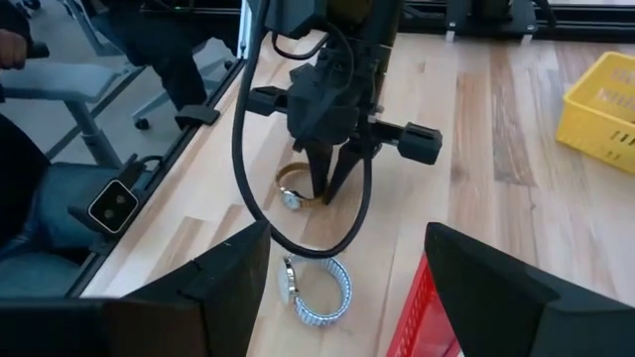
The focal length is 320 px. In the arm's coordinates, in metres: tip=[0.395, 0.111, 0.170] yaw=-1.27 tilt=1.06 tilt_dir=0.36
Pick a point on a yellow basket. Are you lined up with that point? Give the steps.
Yellow basket: pixel (596, 129)
Spot straight below the gripper: (354, 355)
Gap right in the image ≈ 0.250 m
Gap up in the image ≈ 0.187 m
Image right, in the arm's axes = (cos(yaw), sin(yaw)) = (cos(-1.27), sin(-1.27)) = (0.296, -0.955)
Image up, in the arm's axes = (-sin(yaw), cos(yaw)) = (0.955, 0.296)
Move = gap right × image right + gap up × image up = 0.250 × (0.296, -0.955) + 0.187 × (0.955, 0.296) = (0.253, -0.183) m
Target = tip + move = (0.395, 0.111) + (0.253, -0.183) = (0.648, -0.072) m
Distance to move = √(0.253² + (-0.183)²) = 0.312 m
Lined up (within 0.02 m)? 0.312 ≥ 0.02, so no
